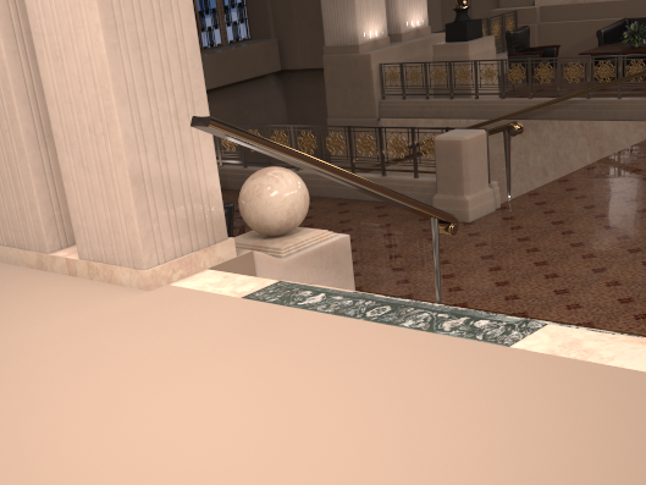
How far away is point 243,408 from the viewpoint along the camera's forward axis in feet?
15.3

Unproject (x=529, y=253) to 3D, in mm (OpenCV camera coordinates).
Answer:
(1791, 115, 9702)

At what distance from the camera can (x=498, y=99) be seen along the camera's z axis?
16089 millimetres

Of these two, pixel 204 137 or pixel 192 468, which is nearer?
pixel 192 468

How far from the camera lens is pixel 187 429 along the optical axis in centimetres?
451

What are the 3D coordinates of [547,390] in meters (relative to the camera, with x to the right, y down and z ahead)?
(0.93, 0.61, 4.50)

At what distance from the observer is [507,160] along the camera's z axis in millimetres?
11418

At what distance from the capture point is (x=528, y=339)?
508 cm

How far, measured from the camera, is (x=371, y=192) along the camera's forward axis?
23.3 ft

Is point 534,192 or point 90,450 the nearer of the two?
point 90,450

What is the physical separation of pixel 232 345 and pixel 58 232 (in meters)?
2.35

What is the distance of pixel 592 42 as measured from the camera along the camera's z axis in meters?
19.9

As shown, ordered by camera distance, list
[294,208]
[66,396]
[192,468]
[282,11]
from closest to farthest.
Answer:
[192,468] < [66,396] < [294,208] < [282,11]

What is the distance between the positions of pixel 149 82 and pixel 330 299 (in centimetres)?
169

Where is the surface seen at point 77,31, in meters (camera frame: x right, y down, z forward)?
(-1.40, -1.18, 6.35)

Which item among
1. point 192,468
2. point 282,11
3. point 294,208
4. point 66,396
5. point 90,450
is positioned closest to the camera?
point 192,468

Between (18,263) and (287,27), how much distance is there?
59.9 ft

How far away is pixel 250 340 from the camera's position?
217 inches

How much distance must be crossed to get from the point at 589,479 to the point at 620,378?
2.95 ft

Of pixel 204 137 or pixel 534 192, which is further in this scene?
pixel 534 192

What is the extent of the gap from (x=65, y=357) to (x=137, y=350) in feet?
1.28

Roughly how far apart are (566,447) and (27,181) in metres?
4.44

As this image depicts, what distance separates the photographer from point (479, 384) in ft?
15.2
